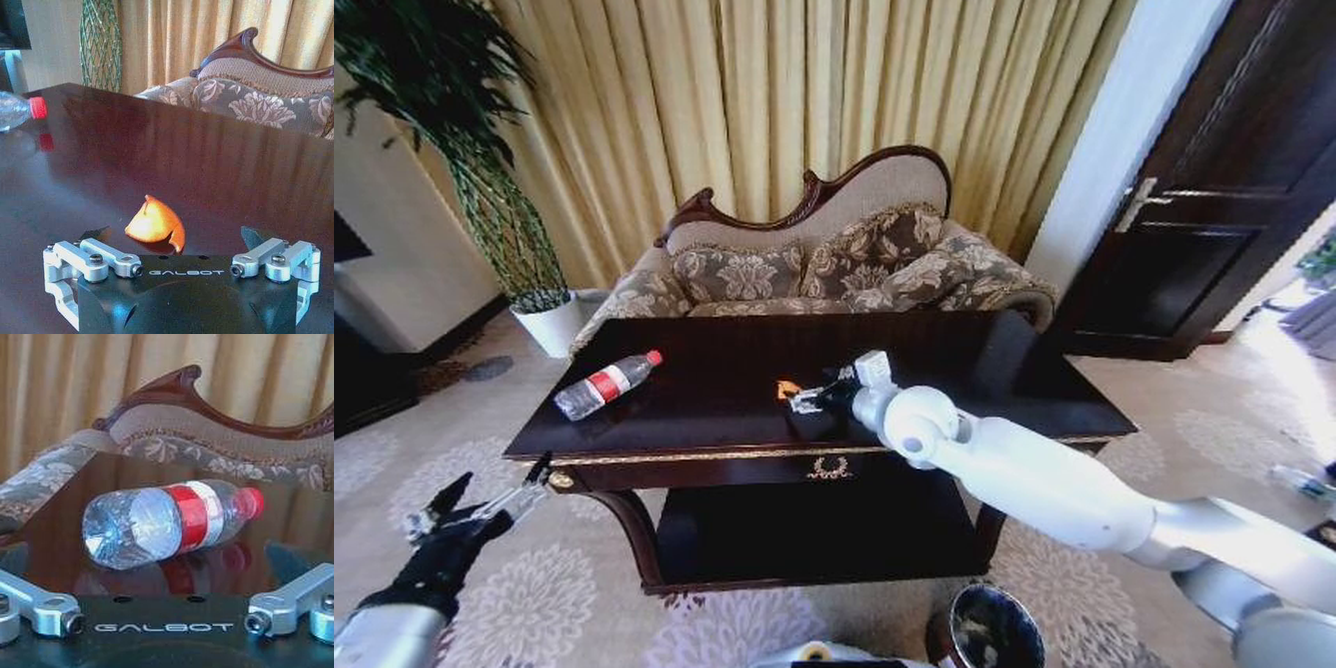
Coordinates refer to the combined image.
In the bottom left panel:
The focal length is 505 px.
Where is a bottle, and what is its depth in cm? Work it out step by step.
Position in the image: (165, 520)
Endpoints: (166, 486), (180, 555)
Size in the image = √((180 - 166)² + (555 - 486)²) = 70 px
Actual size ≈ 6.0 cm
Distance from the camera = focal length · actual size / size in the image = 505 · 6.0 / 70 = 43.3 cm
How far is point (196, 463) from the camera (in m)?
1.641
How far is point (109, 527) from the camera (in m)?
0.399
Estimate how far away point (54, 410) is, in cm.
257.4
